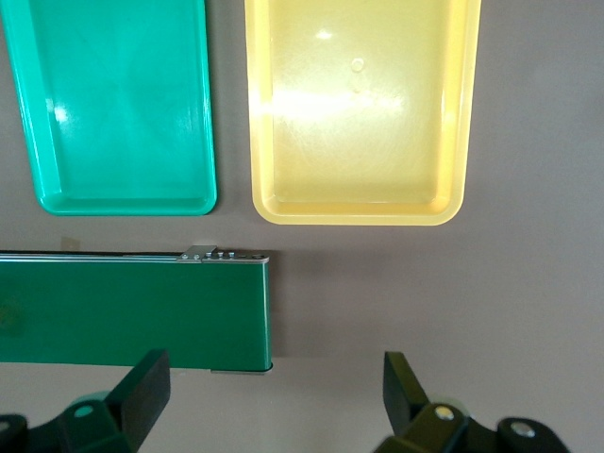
Tool tip moves 45 centimeters along its heading. Still short of the yellow tray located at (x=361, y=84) afterwards?
Answer: Nope
lateral/vertical alignment correction for the yellow tray
Answer: 8.5 centimeters to the right and 20.3 centimeters up
